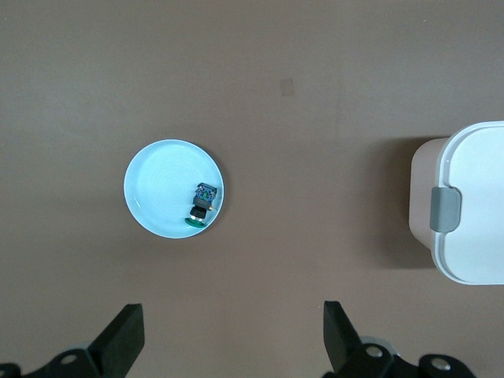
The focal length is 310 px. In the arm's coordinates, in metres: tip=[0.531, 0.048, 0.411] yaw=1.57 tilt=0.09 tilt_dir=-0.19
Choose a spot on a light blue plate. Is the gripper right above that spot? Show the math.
Light blue plate: pixel (165, 172)
Going straight down, the gripper lands at: (252, 186)
Error right in the picture ≈ -0.162 m
Error up in the picture ≈ 0.029 m
Picture right, in the arm's axes = (cos(yaw), sin(yaw)) = (cos(1.57), sin(1.57)) = (0.001, 1.000)
Picture up, in the arm's axes = (-sin(yaw), cos(yaw)) = (-1.000, 0.001)
Move = error right · picture right + error up · picture up = -0.162 · (0.001, 1.000) + 0.029 · (-1.000, 0.001) = (-0.029, -0.162) m
Goal = tip + move = (0.531, 0.048) + (-0.029, -0.162) = (0.502, -0.114) m
Length of the move = √((-0.029)² + (-0.162)²) = 0.165 m
Lined up (within 0.02 m)? 0.165 ≥ 0.02, so no
